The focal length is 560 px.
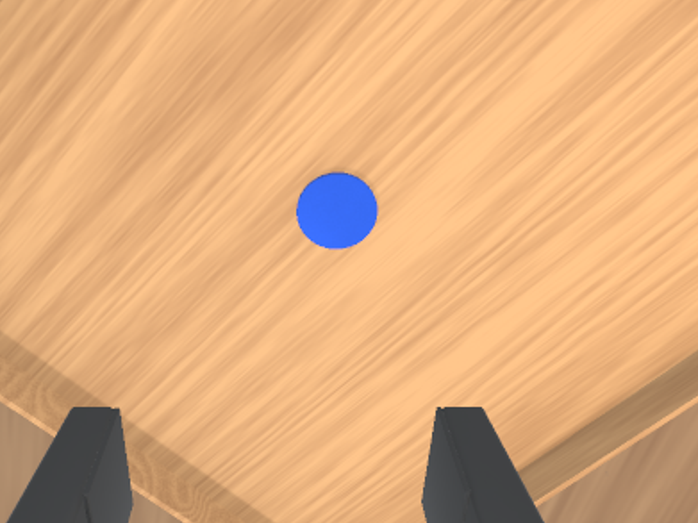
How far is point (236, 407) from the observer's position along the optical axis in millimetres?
210

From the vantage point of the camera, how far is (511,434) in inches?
8.84

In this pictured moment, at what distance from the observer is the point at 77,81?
154 mm

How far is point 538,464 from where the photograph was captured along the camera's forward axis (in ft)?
0.75

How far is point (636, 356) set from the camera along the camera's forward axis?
0.696ft

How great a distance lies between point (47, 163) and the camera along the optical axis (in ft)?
0.54

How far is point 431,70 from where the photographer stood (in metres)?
0.16

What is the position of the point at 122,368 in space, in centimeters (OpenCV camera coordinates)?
(-8.1, 3.8, 19.8)

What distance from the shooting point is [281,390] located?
0.21 metres

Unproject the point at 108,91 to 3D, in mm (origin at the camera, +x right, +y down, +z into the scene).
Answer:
(-71, -49, 156)
